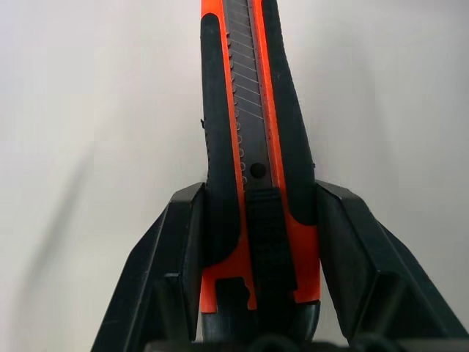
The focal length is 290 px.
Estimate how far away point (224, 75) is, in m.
0.10
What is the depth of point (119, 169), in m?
0.13
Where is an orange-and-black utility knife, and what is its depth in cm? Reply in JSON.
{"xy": [261, 278], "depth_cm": 8.2}
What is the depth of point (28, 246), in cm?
11.6
